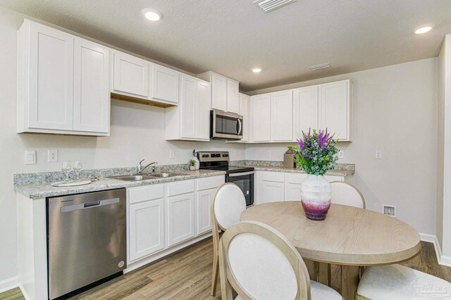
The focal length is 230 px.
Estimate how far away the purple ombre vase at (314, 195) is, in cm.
147.5
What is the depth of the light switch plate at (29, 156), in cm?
205.9
